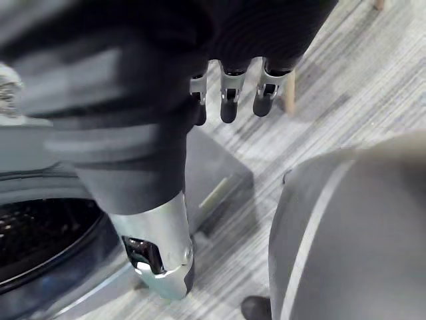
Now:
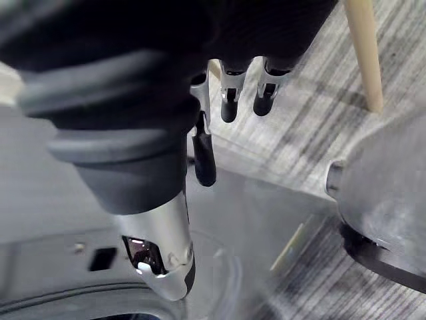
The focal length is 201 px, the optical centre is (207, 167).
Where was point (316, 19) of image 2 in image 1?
on the gripper
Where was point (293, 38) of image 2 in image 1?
on the gripper
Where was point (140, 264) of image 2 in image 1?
on the gripper
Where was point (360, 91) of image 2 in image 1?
[283, 96]
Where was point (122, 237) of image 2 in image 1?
on the gripper
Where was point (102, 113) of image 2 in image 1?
on the gripper
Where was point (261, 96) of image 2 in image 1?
on the gripper
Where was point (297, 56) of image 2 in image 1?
on the gripper
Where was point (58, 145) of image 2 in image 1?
on the gripper
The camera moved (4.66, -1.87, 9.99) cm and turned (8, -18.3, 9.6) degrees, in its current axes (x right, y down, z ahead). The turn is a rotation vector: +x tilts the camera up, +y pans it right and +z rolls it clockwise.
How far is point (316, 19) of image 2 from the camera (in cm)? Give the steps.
In image 1: it moves with the camera, so can't triangulate
Depth by eye ≈ 6.8 cm
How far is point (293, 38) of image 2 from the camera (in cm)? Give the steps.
In image 1: it moves with the camera, so can't triangulate
Depth by eye ≈ 7.3 cm
